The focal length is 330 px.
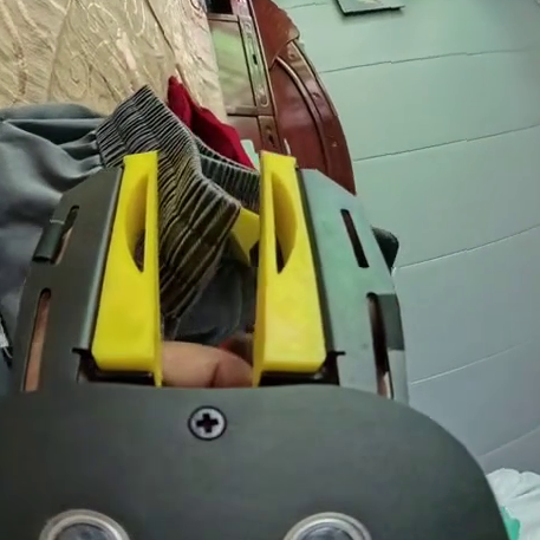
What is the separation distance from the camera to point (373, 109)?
1.711 metres

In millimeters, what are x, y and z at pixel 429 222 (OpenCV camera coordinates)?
(848, -201, 1683)

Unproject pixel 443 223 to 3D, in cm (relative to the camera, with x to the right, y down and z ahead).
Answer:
(93.3, -18.9, 168.3)

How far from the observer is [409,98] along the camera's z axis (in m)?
1.708

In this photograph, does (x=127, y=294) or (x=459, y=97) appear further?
(x=459, y=97)

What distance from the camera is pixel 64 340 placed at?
6.4cm

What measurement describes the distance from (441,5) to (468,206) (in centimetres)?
146.9

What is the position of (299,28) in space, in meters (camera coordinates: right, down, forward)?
(0.253, -1.494, 1.746)

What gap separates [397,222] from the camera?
168.3cm

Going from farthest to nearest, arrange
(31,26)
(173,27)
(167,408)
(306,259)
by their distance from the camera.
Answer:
1. (173,27)
2. (31,26)
3. (306,259)
4. (167,408)

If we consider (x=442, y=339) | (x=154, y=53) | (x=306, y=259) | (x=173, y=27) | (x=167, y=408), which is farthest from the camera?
(x=442, y=339)

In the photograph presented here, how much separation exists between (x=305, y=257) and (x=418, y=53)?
7.533ft

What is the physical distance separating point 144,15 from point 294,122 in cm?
119.2

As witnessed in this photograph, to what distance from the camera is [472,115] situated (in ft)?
5.569

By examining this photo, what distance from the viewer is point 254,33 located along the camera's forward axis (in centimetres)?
155.2

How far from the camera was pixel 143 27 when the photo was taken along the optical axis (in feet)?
1.766

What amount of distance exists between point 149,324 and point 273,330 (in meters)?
0.027

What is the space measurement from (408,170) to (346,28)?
1012 mm

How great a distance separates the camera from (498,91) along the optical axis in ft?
5.576

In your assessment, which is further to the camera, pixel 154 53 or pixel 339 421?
pixel 154 53

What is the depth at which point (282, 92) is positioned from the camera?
1.652 m

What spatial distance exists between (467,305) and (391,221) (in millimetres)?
630

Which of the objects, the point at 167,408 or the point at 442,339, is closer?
the point at 167,408
